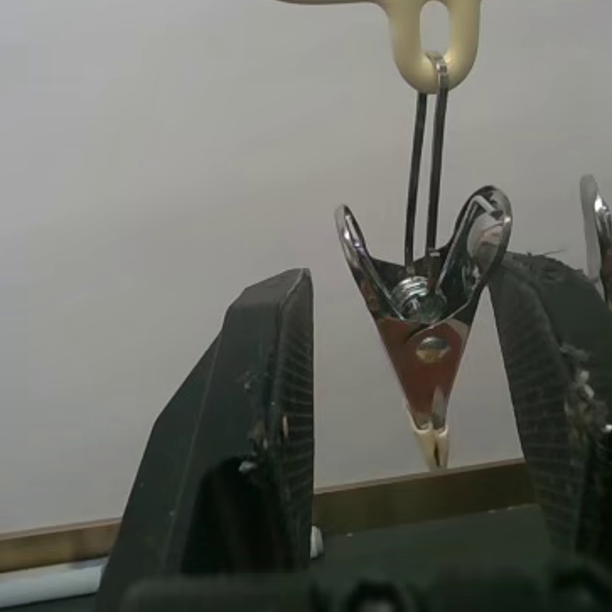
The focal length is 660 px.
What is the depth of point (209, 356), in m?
0.078
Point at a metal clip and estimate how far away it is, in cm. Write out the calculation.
Position in the image: (422, 300)
Edge pixels: (361, 292), (510, 233)
Apparent span = sqrt((510 - 361)^2 + (292 - 233)^2) = 160 px
True span ≈ 2.8 cm
Depth = focal length * true span / apparent span = 660 * 2.8 / 160 = 11.5 cm
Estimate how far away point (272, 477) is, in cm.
6.6
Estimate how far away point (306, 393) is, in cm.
8.9
